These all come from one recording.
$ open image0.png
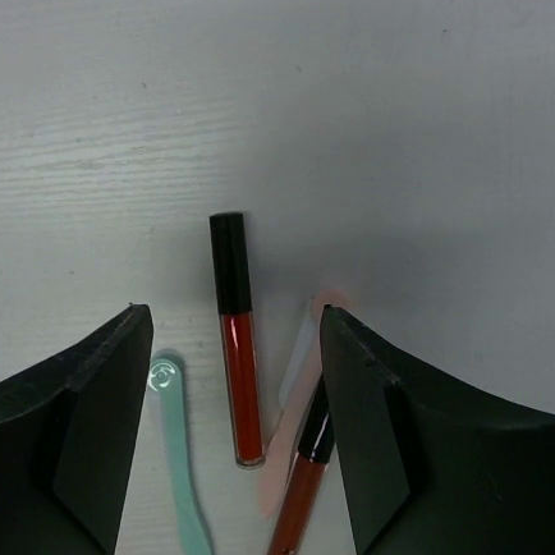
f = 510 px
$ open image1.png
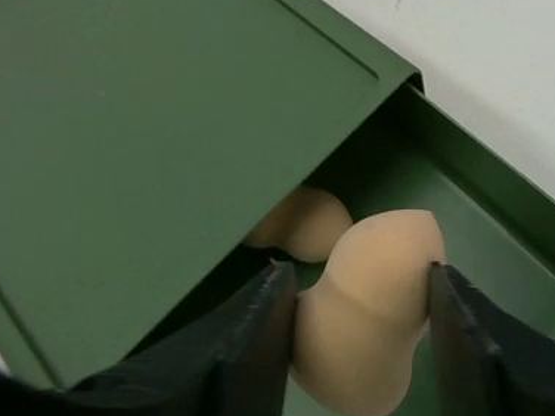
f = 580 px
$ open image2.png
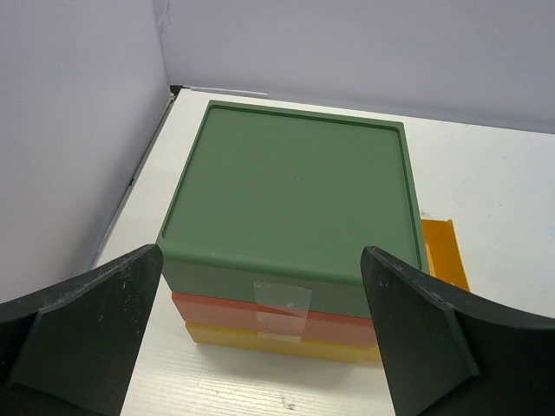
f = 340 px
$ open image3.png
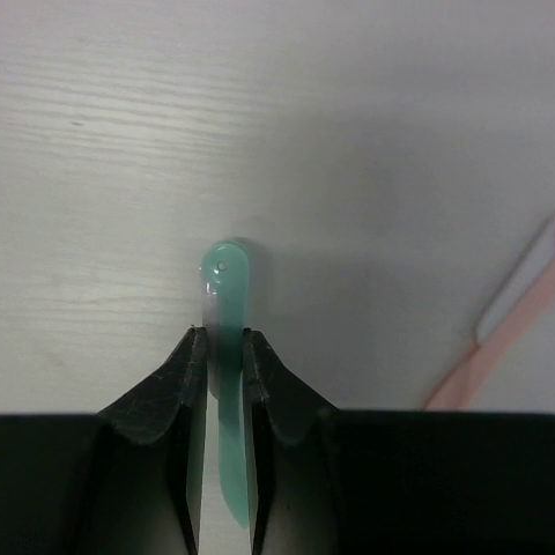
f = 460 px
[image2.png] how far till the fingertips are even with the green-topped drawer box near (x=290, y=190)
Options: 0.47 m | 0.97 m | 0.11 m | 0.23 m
0.11 m
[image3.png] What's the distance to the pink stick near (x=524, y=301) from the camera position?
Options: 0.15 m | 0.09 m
0.15 m
